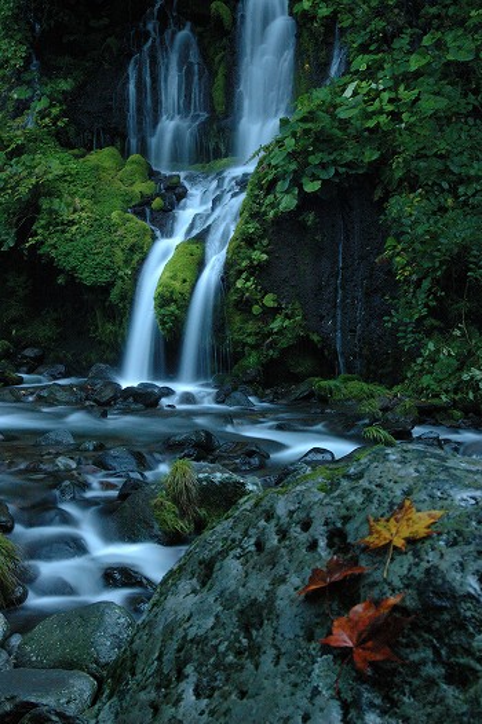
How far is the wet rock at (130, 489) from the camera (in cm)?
598.0
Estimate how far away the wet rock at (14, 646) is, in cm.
361.7
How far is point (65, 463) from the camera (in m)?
6.83
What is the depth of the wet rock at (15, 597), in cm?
424.8
